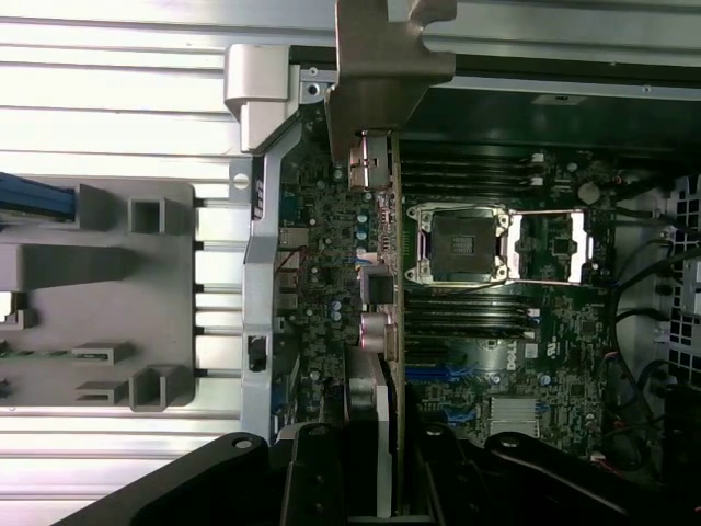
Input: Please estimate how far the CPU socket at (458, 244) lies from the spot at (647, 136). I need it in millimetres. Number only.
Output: 170
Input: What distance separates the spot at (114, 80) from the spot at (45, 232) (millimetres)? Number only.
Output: 153
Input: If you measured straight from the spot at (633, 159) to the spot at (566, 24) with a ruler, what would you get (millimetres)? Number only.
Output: 142
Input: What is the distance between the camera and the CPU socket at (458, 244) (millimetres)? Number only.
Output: 386
